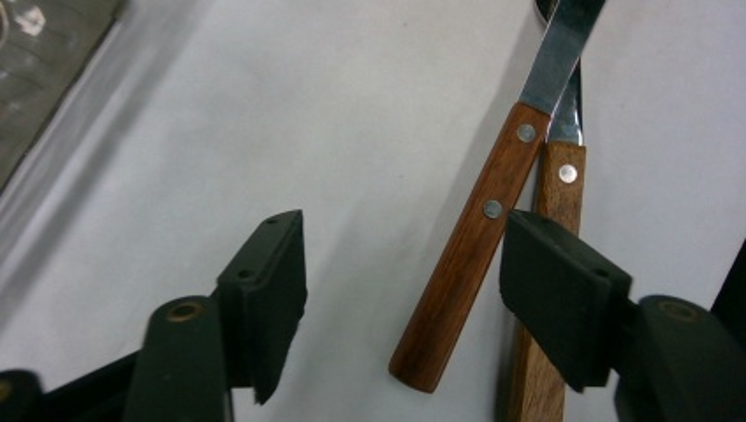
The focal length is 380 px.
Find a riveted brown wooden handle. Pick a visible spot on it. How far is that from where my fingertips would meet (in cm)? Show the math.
Where the fingertips would meet: at (405, 236), depth ≈ 11.4 cm
Riveted brown wooden handle: at (421, 356), depth ≈ 12.5 cm
Ahead = object depth - fingertip depth = 12.5 - 11.4 = 1.1 cm
Right of the fingertips ≈ 0.6 cm
Down from the fingertips ≈ 4.0 cm
Straight-line distance = sqrt(ahead^2 + right^2 + down^2) = sqrt(1.1^2 + 0.6^2 + 4.0^2) = 4.2 cm
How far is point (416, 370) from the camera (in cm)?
12.4
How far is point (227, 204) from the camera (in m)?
0.133
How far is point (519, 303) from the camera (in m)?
0.091
